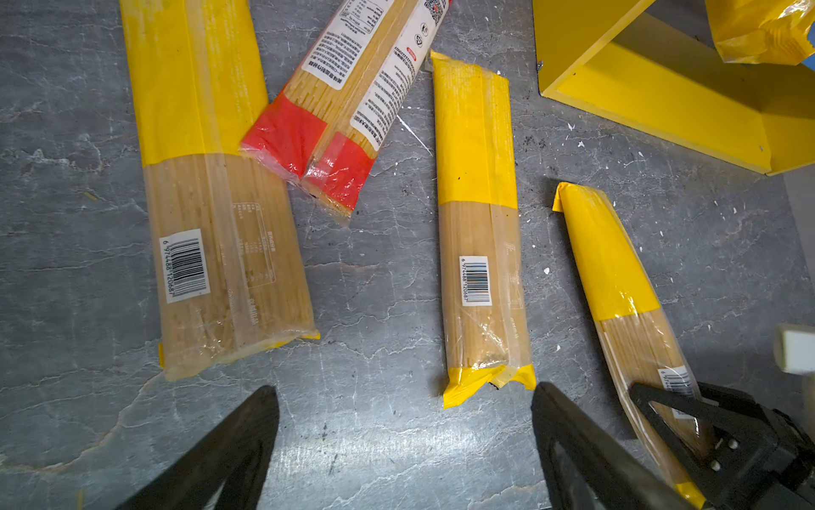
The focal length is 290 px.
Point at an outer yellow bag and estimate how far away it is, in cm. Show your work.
Pixel: (479, 227)
Edges: (478, 66), (489, 382)
Size in pixels = √((489 − 478)² + (382 − 66)²) = 316 px
Physical size ≈ 27.6 cm
Distance from the camera = focal length × physical size ÷ size in pixels = 290 × 27.6 ÷ 316 = 25.3 cm
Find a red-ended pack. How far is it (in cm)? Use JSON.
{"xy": [315, 137], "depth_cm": 21.7}
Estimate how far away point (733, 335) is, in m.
0.380
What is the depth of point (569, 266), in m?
0.310
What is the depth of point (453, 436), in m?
0.233
